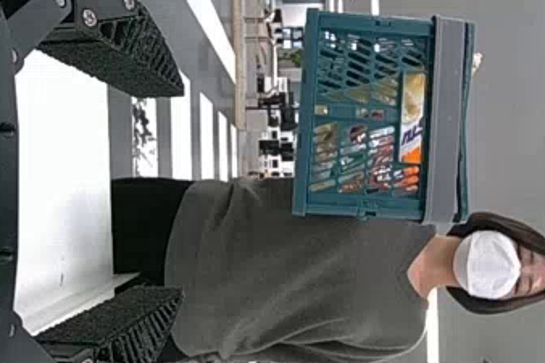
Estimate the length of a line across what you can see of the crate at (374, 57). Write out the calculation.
True size ≈ 23.8 cm
Edge pixels: (300, 112), (465, 121)
Size in the image = √((465 - 300)² + (121 - 112)²) = 165 px
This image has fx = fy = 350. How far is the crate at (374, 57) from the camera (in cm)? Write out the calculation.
Depth = focal length × true size / size in the image = 350 × 23.8 / 165 = 50.5 cm
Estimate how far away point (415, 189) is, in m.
0.525
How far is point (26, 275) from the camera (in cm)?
43.8
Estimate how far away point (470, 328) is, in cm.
368.5
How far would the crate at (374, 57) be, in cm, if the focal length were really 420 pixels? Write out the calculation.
Depth = focal length × true size / size in the image = 420 × 23.8 / 165 = 60.6 cm
